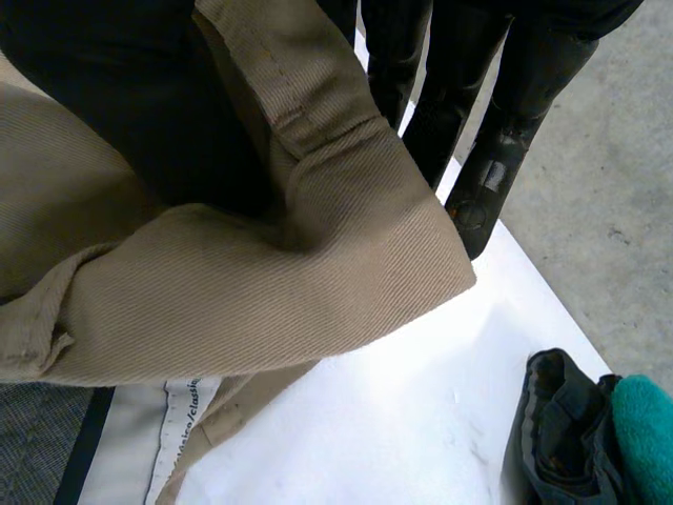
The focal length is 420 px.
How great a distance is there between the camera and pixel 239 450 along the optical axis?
0.555 ft

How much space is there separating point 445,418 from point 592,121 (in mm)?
437

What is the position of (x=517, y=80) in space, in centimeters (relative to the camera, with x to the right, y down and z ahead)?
(4.7, -4.3, 10.4)

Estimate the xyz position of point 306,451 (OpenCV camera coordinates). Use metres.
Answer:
(-0.012, 0.093, 0.189)

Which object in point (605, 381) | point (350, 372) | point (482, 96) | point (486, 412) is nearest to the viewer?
point (350, 372)

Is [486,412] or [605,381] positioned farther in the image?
[605,381]

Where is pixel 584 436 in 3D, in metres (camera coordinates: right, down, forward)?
(0.179, 0.133, 0.291)

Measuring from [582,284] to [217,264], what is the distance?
609mm

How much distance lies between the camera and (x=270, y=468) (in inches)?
6.85

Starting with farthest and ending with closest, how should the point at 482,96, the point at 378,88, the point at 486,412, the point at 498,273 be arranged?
the point at 482,96, the point at 498,273, the point at 486,412, the point at 378,88

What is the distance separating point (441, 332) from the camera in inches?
12.52

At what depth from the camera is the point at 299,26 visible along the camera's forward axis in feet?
0.26

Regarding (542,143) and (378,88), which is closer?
(378,88)

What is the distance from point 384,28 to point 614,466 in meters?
0.29

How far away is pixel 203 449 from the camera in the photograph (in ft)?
0.51

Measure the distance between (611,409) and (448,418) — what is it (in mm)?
135

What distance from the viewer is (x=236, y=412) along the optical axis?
0.556 ft

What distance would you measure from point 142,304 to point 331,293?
0.120 feet

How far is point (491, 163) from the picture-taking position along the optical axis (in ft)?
0.38

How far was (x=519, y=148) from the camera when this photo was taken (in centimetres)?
11.5

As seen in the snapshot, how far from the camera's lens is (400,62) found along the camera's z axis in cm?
12.4

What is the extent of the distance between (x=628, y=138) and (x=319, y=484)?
533 millimetres
